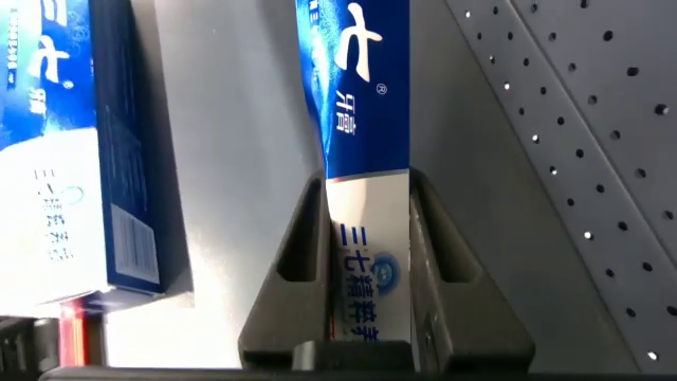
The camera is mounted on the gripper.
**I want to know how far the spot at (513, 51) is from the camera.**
10.2 inches.

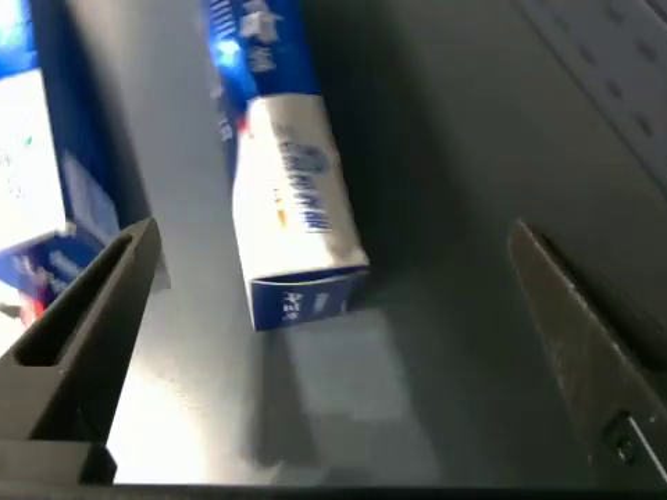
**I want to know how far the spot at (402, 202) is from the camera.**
9.2 inches.

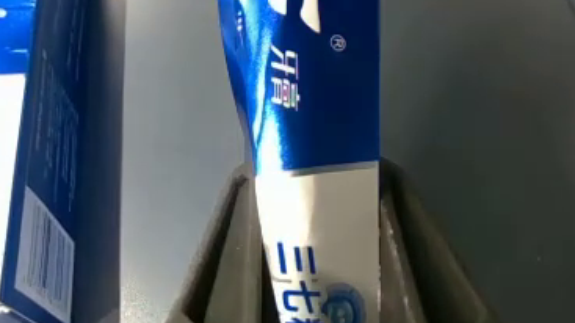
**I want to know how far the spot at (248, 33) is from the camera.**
4.3 inches.

